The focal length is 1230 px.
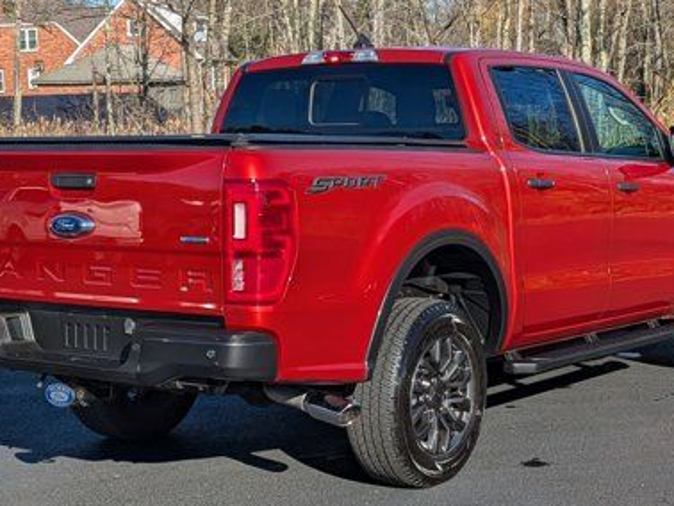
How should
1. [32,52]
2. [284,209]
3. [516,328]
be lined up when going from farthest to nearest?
[32,52] > [516,328] > [284,209]

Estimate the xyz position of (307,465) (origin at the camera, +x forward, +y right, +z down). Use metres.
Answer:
(5.90, -0.14, 1.03)

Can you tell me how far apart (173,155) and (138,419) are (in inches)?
79.6

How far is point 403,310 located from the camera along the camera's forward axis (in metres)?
5.41

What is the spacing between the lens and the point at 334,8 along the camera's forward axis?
71.0ft

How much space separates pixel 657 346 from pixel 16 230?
515cm

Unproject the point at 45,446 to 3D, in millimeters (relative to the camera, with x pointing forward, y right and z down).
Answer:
(6393, -1522, 1010)

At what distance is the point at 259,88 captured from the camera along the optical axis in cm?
698

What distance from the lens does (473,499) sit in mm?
5298

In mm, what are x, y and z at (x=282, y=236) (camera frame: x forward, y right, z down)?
(4753, -211, -65)

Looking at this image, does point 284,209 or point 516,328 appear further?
point 516,328

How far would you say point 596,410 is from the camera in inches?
271

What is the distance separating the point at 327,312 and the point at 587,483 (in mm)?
1481

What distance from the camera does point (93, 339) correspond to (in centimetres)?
511

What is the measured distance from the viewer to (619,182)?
6808mm

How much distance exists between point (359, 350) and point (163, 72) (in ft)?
119

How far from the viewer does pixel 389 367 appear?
17.2 feet

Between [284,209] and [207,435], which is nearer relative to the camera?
[284,209]

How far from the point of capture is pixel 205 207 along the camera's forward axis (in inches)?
188

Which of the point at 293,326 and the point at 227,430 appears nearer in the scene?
the point at 293,326

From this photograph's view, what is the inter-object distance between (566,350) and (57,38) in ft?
208

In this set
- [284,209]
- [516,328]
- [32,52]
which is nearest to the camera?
[284,209]

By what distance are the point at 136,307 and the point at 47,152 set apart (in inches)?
32.4
